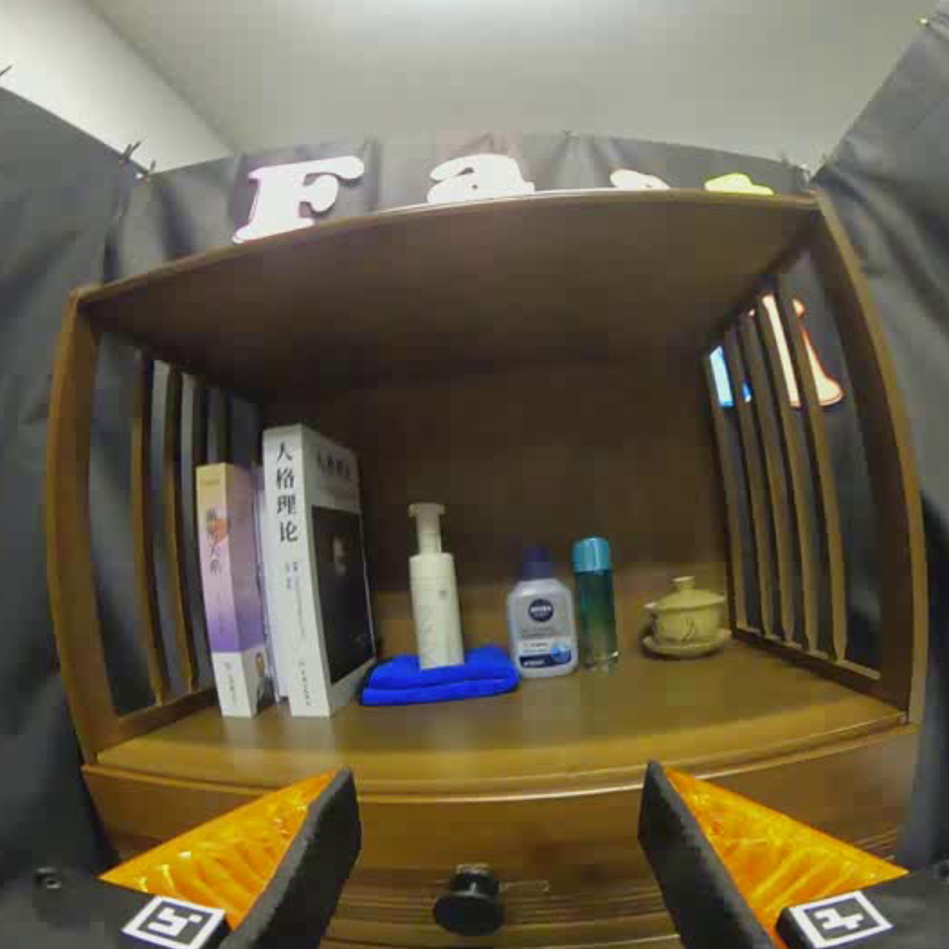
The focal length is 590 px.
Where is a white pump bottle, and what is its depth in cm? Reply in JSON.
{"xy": [433, 566], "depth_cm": 54.1}
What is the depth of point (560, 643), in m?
0.52
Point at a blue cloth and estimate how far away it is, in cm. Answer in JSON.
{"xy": [400, 683], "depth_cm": 47.1}
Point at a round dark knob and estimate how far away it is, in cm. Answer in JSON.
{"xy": [465, 912], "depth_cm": 24.9}
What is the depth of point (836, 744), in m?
0.29
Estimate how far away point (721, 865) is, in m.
0.09
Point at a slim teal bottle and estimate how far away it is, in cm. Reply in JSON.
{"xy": [593, 557], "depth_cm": 53.9}
